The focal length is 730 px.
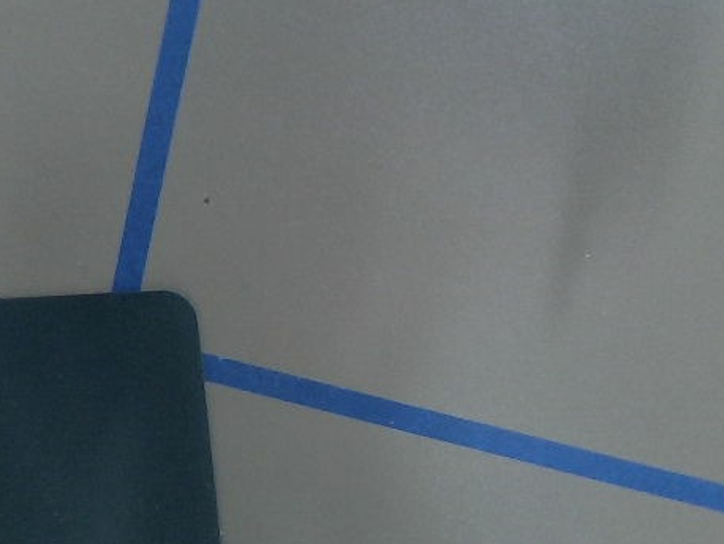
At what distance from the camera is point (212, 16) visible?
24.0 centimetres

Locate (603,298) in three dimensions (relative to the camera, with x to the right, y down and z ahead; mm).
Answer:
(82, 9, 247)

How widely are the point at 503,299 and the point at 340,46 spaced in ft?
0.327

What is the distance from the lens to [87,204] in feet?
0.822

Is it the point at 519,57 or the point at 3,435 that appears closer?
the point at 519,57

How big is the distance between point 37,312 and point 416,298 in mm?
132

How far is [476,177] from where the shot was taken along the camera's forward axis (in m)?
0.243

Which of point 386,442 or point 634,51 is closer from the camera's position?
point 634,51

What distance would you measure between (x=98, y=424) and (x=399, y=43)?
6.59 inches

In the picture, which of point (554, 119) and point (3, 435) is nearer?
point (554, 119)

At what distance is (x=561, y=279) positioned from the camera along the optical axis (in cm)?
24.6

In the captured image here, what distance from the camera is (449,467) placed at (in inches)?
10.12

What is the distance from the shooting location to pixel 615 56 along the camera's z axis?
0.236m

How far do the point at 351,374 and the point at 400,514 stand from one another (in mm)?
55

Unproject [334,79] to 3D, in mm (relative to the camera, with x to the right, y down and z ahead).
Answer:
(-9, -63, 241)

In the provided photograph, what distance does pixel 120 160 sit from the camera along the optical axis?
24.8 centimetres

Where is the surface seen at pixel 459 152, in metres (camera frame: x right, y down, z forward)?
(0.032, -0.039, 0.242)

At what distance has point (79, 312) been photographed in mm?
254

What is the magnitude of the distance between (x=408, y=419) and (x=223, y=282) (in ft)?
0.264

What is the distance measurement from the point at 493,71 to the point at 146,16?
0.115 metres

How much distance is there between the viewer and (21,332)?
0.256 metres
